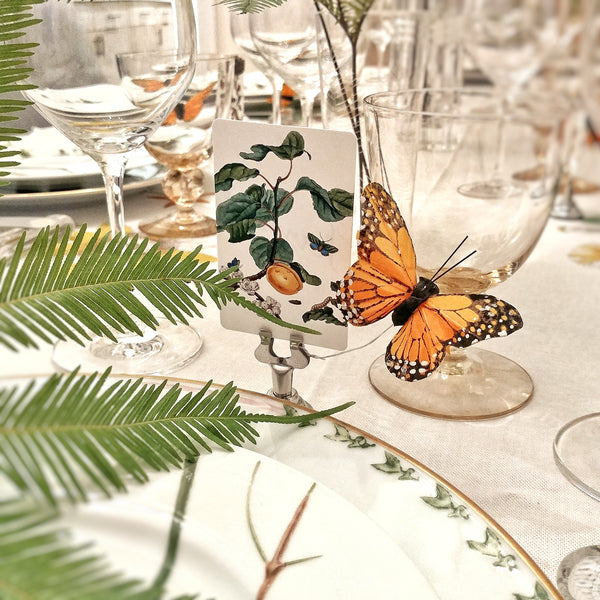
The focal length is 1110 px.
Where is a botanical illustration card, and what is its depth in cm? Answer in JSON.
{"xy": [285, 224], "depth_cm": 46.4}
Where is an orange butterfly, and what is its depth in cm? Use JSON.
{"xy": [411, 295], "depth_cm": 46.5}
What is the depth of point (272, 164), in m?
0.46
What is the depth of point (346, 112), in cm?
61.8
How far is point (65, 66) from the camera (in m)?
0.49
